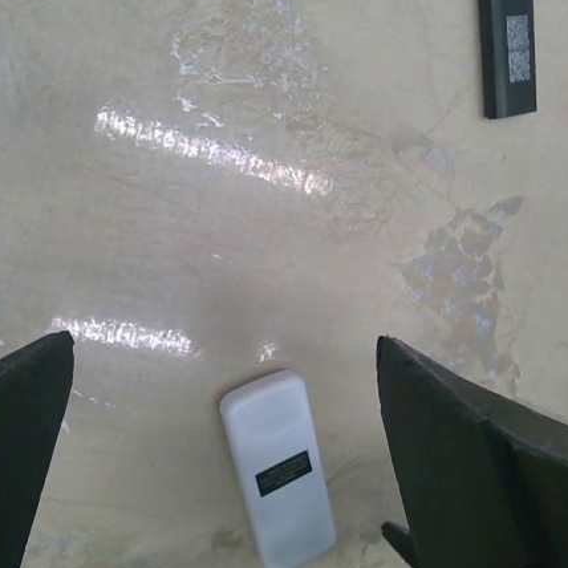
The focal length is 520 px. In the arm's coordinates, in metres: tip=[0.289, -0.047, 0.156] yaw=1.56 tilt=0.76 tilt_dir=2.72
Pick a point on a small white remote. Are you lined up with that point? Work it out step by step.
Small white remote: pixel (267, 420)
Spot straight below the gripper: (136, 265)
Gap right in the picture ≈ 0.073 m
Gap up in the picture ≈ -0.095 m
Picture right, in the arm's axes = (cos(yaw), sin(yaw)) = (cos(1.56), sin(1.56)) = (0.011, 1.000)
Picture up, in the arm's axes = (-sin(yaw), cos(yaw)) = (-1.000, 0.011)
Move = gap right × picture right + gap up × picture up = 0.073 × (0.011, 1.000) + (-0.095) × (-1.000, 0.011) = (0.096, 0.072) m
Target = tip + move = (0.289, -0.047) + (0.096, 0.072) = (0.385, 0.025) m
Distance to move = √(0.096² + 0.072²) = 0.120 m
Lined up (within 0.02 m)? 0.120 ≥ 0.02, so no
